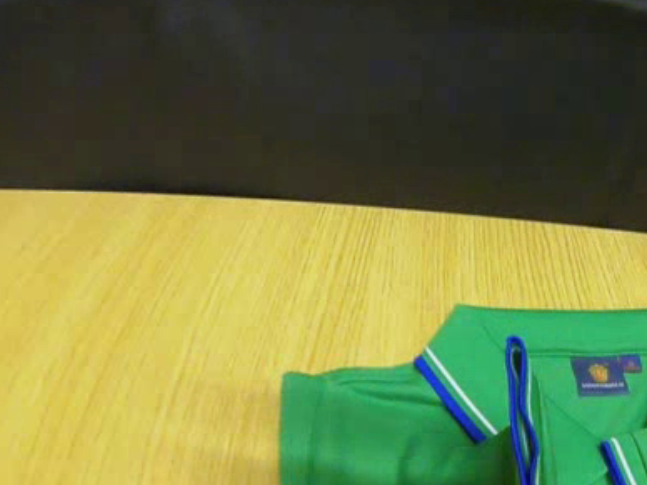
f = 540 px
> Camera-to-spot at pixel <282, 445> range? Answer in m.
~0.203 metres.
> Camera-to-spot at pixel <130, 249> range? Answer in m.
~0.329 metres.
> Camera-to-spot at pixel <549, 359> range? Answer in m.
~0.232 metres.
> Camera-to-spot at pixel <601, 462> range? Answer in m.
~0.180 metres.
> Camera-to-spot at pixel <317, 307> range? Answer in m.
~0.279 metres.
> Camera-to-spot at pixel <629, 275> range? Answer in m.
~0.289 metres.
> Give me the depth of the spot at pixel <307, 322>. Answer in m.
~0.270 metres.
